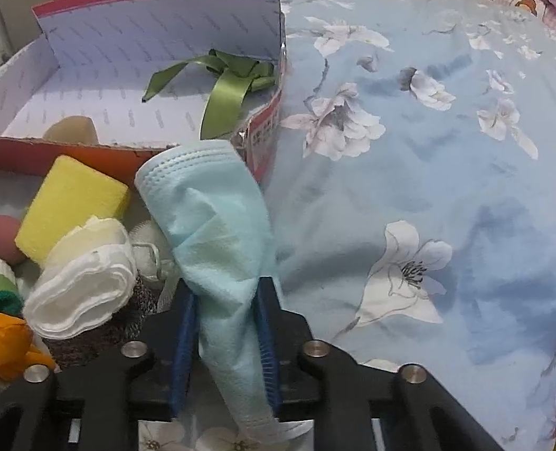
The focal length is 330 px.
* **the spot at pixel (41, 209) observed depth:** 15.8 cm.
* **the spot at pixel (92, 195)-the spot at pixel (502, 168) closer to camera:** The spot at pixel (92, 195).
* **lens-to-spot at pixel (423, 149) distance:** 22.6 cm.
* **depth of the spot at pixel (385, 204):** 19.4 cm.
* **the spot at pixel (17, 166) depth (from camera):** 20.0 cm.
